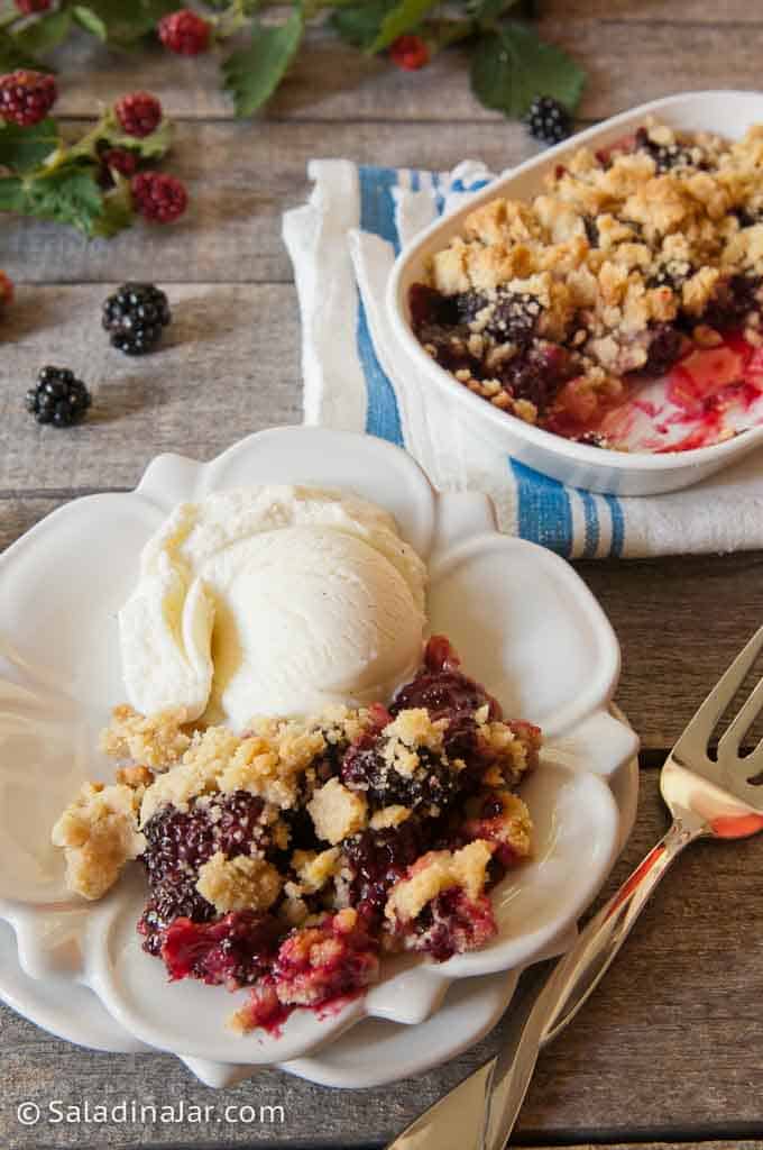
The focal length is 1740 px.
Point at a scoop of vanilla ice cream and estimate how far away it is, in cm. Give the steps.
Location: (272, 607)
Endpoints: (122, 633), (425, 578)
Apparent size = sqrt((425 - 122)^2 + (633 - 578)^2) = 308 px
Real size: about 7.8 cm
Depth = focal length * real size / apparent size = 1740 * 7.8 / 308 = 44.1 cm
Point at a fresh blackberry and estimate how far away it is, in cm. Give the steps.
Location: (136, 318)
Endpoints: (126, 354), (146, 284)
Apparent size = sqrt((146 - 126)^2 + (354 - 284)^2) = 73 px
Real size: about 2.4 cm
Depth = focal length * real size / apparent size = 1740 * 2.4 / 73 = 57.2 cm
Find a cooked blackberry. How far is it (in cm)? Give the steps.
Location: (221, 948)
Endpoints: (161, 955), (277, 942)
Apparent size = sqrt((277 - 161)^2 + (955 - 942)^2) = 117 px
Real size: about 2.6 cm
Depth = focal length * real size / apparent size = 1740 * 2.6 / 117 = 38.7 cm
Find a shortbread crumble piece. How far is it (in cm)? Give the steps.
Location: (99, 837)
Endpoints: (83, 896), (116, 783)
Apparent size = sqrt((116 - 83)^2 + (896 - 783)^2) = 118 px
Real size: about 2.7 cm
Depth = focal length * real size / apparent size = 1740 * 2.7 / 118 = 39.8 cm
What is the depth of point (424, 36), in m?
0.67
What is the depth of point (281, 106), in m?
0.66
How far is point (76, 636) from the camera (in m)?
0.45
